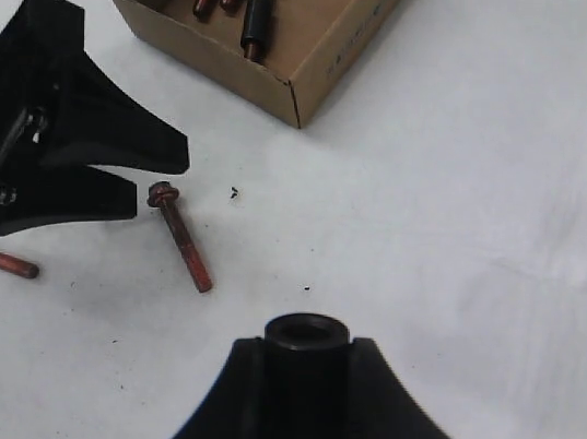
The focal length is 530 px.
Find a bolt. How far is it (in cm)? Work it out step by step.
Position in the image: (180, 236)
Opposite edges: (157, 182), (198, 291)
Size in pixels = √((198 − 157)² + (291 − 182)²) = 116 px
Physical size ≈ 7.3 cm
Distance = focal length × physical size / size in pixels = 530 × 7.3 / 116 = 33.4 cm
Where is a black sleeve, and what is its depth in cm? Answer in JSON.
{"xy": [307, 404], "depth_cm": 10.5}
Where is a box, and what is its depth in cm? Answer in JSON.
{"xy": [325, 59], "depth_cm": 32.4}
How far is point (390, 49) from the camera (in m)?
0.369
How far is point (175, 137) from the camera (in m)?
0.288
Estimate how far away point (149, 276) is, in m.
0.334
